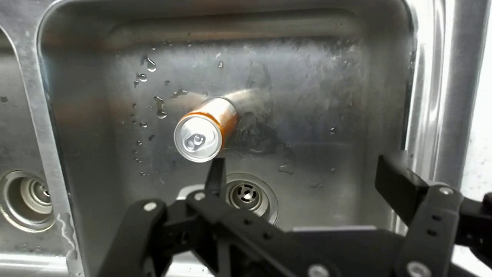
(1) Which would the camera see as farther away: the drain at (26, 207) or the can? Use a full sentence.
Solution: Between the drain at (26, 207) and the can, the one lying at greater depth is the drain.
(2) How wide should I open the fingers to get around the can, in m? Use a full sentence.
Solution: The real width of the can is roughly 0.051 metres.
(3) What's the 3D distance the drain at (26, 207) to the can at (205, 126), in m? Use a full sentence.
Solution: As the crow flies, the drain at (26, 207) to the can at (205, 126) is 0.411 metres.
